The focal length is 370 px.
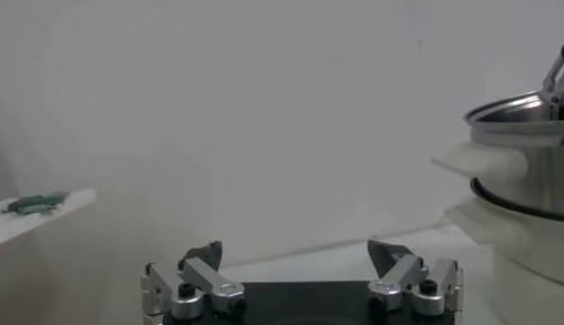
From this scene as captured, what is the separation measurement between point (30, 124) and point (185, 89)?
0.306m

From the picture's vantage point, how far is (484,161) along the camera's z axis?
297 mm

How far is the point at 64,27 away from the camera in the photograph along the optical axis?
630 millimetres

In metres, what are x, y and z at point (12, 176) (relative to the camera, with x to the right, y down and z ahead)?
(-0.521, 0.028, 0.689)

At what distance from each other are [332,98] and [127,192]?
16.44 inches

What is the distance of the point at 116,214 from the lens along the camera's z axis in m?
0.695

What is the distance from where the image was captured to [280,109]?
640 millimetres

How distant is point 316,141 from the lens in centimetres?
64.8

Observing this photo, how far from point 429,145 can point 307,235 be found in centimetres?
26.9

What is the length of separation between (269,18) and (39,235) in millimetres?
612

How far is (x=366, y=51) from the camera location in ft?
2.022

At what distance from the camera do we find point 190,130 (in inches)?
25.80

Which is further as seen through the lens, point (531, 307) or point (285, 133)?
point (285, 133)

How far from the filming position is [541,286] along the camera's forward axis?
0.303 meters

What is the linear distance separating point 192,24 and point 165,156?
0.237 m

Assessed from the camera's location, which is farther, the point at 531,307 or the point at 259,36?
the point at 259,36

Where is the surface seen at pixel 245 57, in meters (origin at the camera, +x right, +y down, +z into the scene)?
(-0.063, -0.180, 0.626)

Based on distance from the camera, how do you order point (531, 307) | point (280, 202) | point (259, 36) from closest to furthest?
point (531, 307), point (259, 36), point (280, 202)

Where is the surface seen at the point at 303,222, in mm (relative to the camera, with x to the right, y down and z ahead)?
(38, 111, 679)

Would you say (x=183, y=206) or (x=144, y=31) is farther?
(x=183, y=206)

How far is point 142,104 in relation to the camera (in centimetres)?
65.0

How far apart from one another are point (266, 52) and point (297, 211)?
0.939ft

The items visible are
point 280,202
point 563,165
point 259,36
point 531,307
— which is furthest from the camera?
point 280,202
